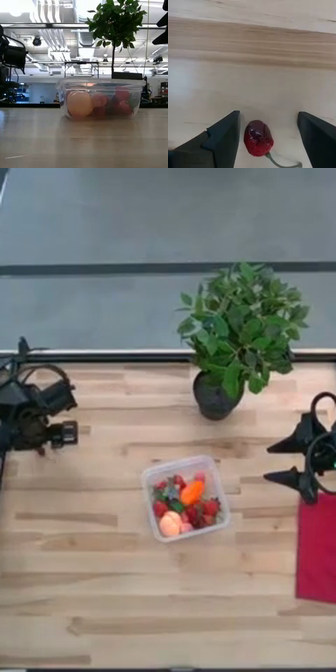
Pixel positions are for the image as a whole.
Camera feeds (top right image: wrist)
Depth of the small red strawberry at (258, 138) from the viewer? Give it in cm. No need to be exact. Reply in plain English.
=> The small red strawberry at (258, 138) sits 10 centimetres from the camera.
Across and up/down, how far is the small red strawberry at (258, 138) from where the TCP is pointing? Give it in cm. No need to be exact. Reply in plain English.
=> You point straight at the small red strawberry at (258, 138) after moving 1 centimetre to the left and 1 centimetre down.
